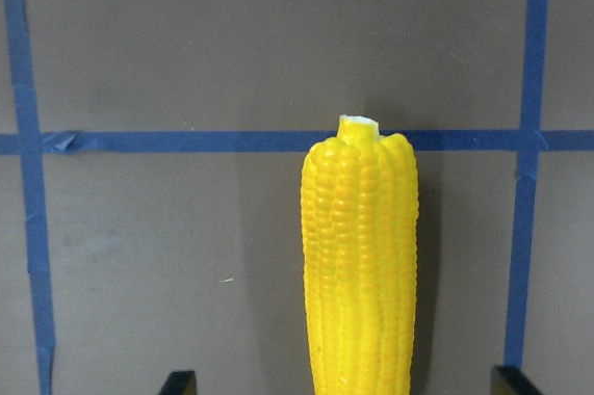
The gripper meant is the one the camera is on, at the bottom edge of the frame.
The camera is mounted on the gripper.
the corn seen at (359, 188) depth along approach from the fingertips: 3.6 cm
